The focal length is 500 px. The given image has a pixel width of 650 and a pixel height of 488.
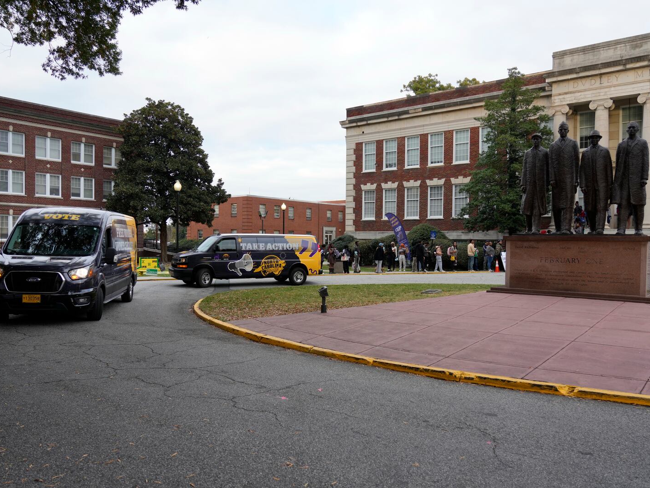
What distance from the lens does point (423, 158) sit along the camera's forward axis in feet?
124

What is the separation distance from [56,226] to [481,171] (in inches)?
975

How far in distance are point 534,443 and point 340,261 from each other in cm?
2573

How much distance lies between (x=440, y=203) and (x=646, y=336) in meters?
29.4

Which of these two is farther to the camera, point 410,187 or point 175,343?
point 410,187

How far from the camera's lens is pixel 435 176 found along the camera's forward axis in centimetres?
3701

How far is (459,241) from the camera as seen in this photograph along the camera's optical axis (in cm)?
3473

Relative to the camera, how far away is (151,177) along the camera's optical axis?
3767cm

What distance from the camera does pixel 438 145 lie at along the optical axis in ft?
122

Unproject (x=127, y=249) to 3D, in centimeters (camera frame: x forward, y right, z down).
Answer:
(1351, -539, 14)

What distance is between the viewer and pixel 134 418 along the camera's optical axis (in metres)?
4.58

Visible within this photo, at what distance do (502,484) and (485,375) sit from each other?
2.75 metres

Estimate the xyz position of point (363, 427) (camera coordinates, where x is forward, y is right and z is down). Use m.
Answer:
(4.46, 0.35, 1.65)

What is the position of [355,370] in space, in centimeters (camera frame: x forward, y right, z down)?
(666, 41, 169)

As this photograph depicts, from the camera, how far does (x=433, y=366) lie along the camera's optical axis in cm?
653

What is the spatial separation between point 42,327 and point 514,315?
30.7 feet

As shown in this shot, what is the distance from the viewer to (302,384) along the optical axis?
5.87m

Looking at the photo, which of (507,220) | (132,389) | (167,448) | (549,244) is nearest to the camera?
(167,448)

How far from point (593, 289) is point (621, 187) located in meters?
2.81

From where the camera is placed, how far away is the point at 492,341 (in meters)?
7.90

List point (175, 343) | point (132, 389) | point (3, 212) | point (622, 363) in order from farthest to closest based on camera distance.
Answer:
point (3, 212), point (175, 343), point (622, 363), point (132, 389)

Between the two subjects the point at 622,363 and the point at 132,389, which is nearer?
the point at 132,389

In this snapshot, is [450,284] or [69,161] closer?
[450,284]
